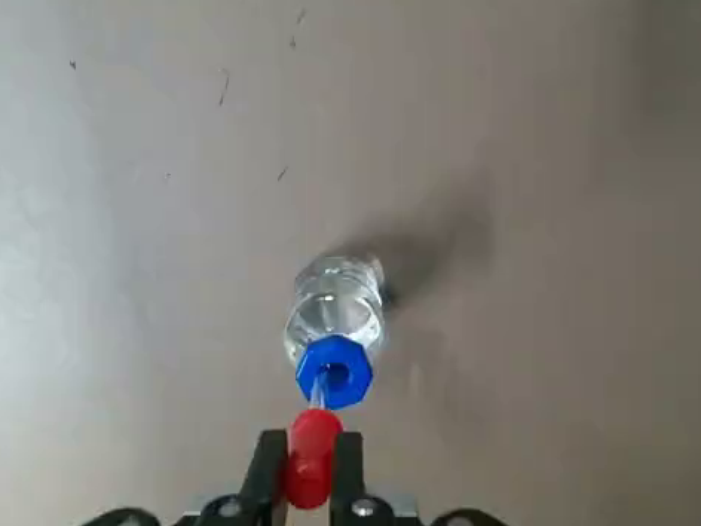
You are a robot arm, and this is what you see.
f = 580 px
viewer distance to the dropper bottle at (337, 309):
30 centimetres
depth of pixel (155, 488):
41 centimetres
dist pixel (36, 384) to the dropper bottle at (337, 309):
23 centimetres
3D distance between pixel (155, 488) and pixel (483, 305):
27 centimetres
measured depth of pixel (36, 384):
38 centimetres
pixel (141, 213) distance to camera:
35 centimetres
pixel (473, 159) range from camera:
34 centimetres
